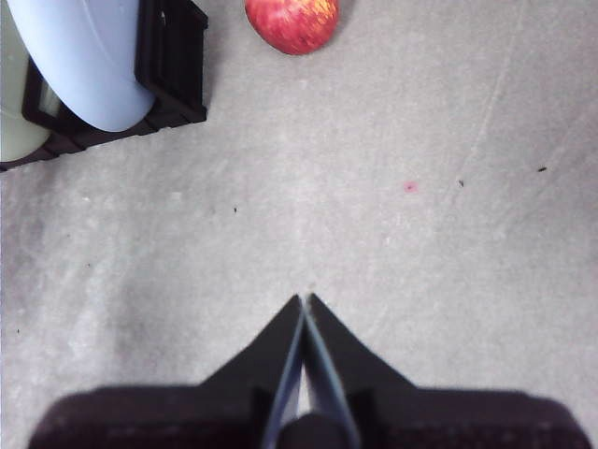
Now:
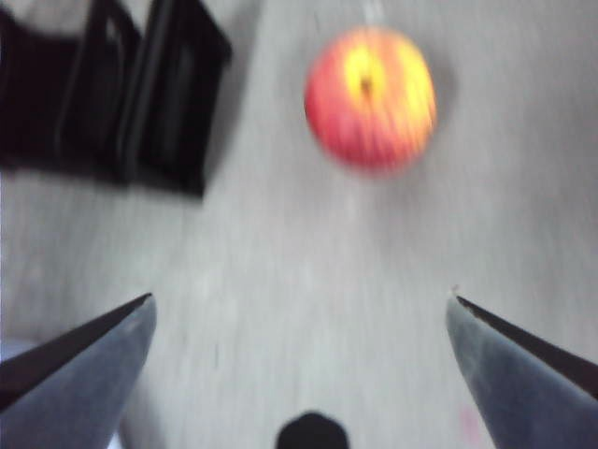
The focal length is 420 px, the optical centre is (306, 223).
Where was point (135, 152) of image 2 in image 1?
[147, 71]
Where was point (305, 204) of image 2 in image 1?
[273, 96]
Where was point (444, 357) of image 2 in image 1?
[384, 160]
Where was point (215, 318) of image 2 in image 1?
[229, 190]
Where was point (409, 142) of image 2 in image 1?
[316, 13]
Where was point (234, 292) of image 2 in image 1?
[238, 169]
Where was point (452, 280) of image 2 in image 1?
[380, 107]
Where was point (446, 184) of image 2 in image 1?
[363, 48]
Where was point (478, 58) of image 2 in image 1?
out of view
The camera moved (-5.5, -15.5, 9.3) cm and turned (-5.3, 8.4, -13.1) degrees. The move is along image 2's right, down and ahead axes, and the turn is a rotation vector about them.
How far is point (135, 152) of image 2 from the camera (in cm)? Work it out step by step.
In image 1: (147, 71)
Lens distortion: small
Without the rotation = (147, 71) rotated by (5.3, -8.4, 13.1) degrees = (112, -30)
Parallax in y = -30 − 152 = -182 px
Pixels from centre = -30 − 223 = -253 px
Depth = (focal length × move down − pixels from centre × move ahead) / parallax = (420 × (-15.5) − (-253) × 9.3) / (-182) = (-6510 − (-2352.9)) / (-182) = -4157.1 / (-182) = 22.8 cm
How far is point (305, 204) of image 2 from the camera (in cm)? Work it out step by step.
In image 1: (273, 96)
Lens distortion: small
Without the rotation = (273, 96) rotated by (5.3, -8.4, 13.1) degrees = (244, 38)
Parallax in y = 38 − 204 = -166 px
Pixels from centre = 38 − 223 = -185 px
Depth = (focal length × move down − pixels from centre × move ahead) / parallax = (420 × (-15.5) − (-185) × 9.3) / (-166) = (-6510 − (-1720.5)) / (-166) = -4789.5 / (-166) = 28.9 cm
